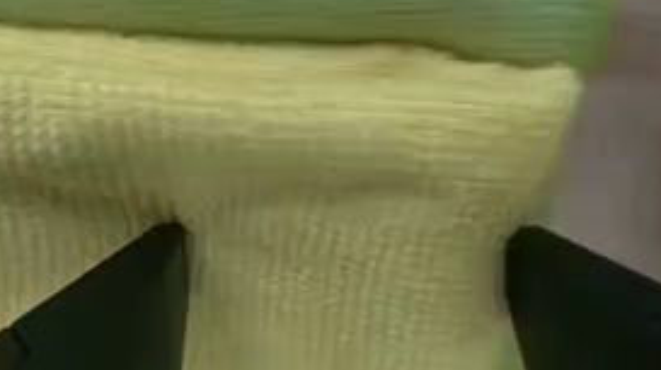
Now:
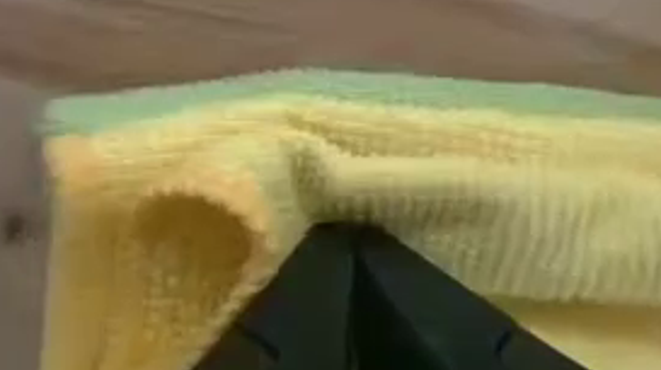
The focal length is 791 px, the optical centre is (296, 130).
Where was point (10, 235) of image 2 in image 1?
out of view
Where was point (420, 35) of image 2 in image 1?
out of view
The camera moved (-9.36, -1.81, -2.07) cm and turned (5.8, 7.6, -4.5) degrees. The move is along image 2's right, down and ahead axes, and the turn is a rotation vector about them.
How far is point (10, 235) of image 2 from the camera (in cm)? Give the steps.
In image 1: out of view, so can't triangulate
Depth by eye ≈ 11.6 cm
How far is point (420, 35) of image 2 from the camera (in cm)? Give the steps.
In image 1: out of view, so can't triangulate
Depth by eye ≈ 11.8 cm
